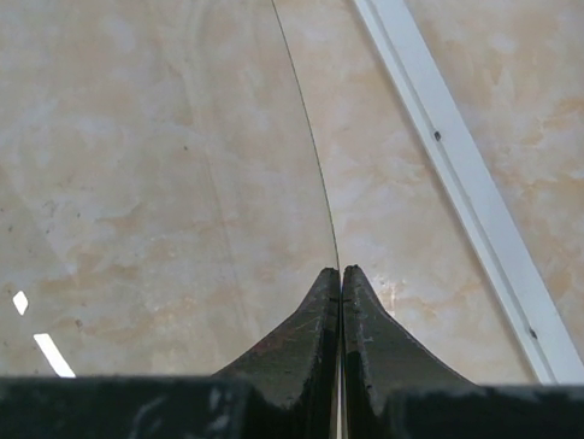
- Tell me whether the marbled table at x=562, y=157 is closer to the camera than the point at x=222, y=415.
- nope
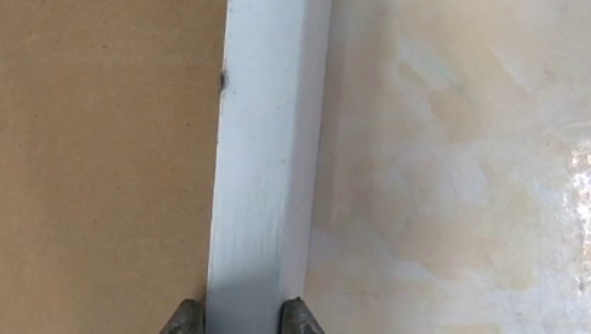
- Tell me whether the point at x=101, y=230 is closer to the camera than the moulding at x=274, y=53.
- nope
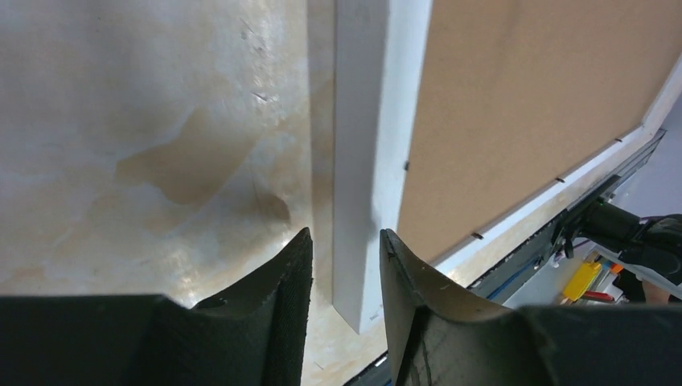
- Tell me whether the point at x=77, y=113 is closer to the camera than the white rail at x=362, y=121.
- yep
